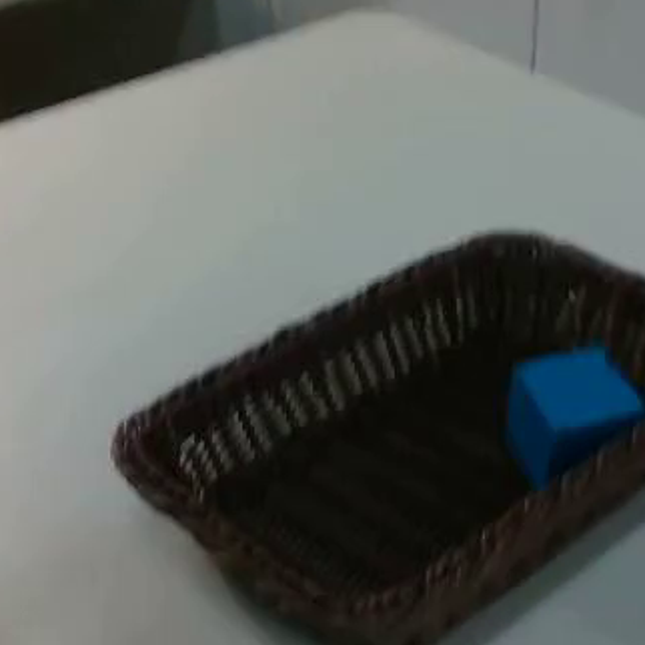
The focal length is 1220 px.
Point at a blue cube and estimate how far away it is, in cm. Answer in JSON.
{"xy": [573, 411], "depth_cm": 57.9}
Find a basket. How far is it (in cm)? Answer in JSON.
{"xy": [325, 617], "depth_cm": 48.6}
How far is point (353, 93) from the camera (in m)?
1.024
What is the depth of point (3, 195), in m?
0.898
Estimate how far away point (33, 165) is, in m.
0.933
